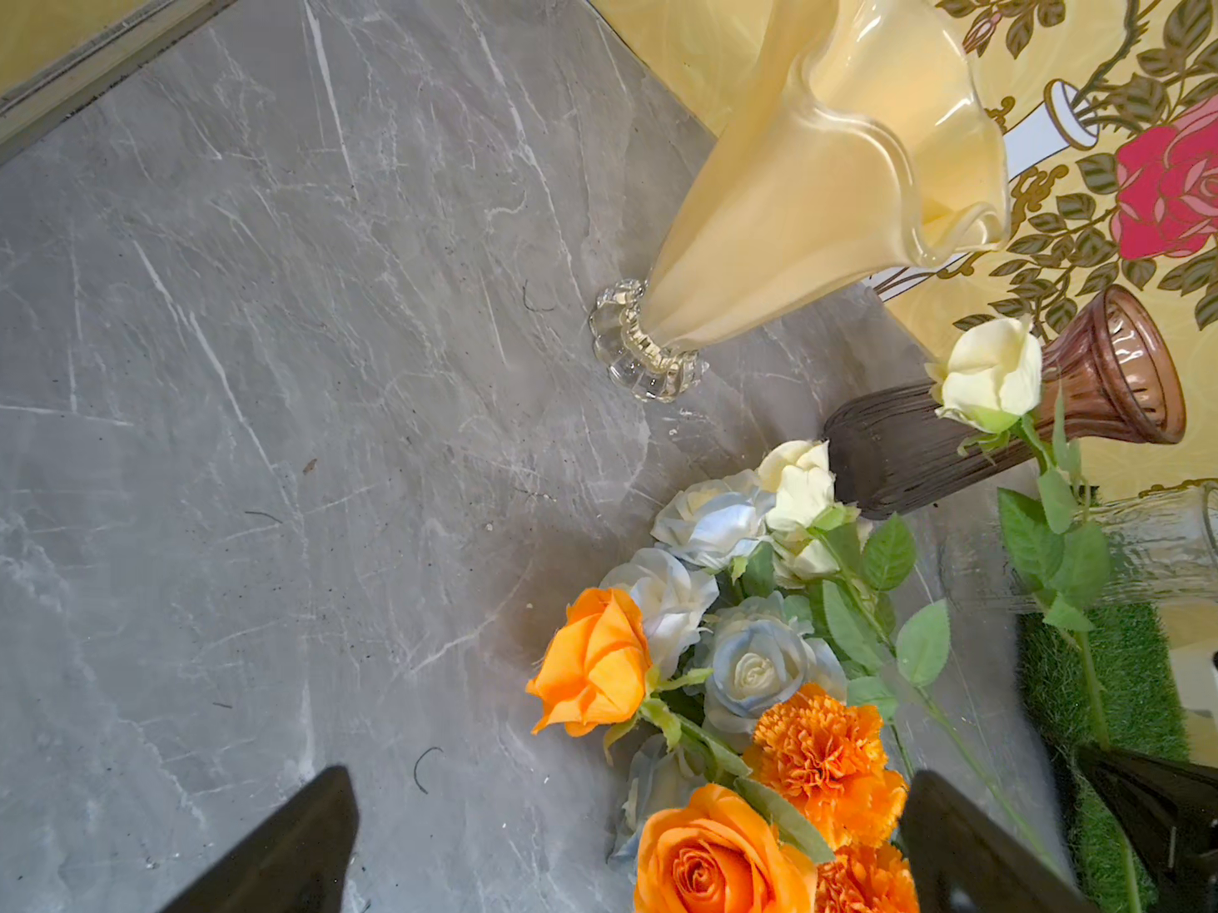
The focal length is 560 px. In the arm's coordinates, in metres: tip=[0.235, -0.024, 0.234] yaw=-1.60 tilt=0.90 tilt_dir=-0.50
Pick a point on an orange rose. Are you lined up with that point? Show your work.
Orange rose: at (721, 891)
Spot straight below the gripper: (401, 714)
Gap right in the image ≈ 0.111 m
Gap up in the image ≈ -0.060 m
Image right, in the arm's axes = (cos(yaw), sin(yaw)) = (cos(-1.60), sin(-1.60)) = (-0.029, -1.000)
Image up, in the arm's axes = (-sin(yaw), cos(yaw)) = (1.000, -0.029)
Move = gap right × image right + gap up × image up = 0.111 × (-0.029, -1.000) + (-0.060) × (1.000, -0.029) = (-0.063, -0.109) m
New position = tip + move = (0.235, -0.024) + (-0.063, -0.109) = (0.172, -0.133) m
Distance to move = √((-0.063)² + (-0.109)²) = 0.126 m
Lined up (within 0.02 m)? 0.126 ≥ 0.02, so no
